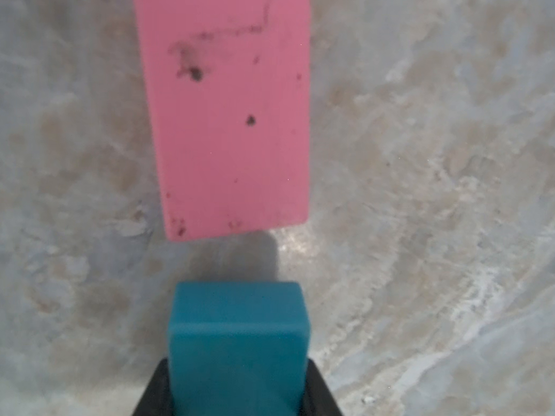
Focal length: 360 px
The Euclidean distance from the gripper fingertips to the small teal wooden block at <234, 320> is 2.9 cm.
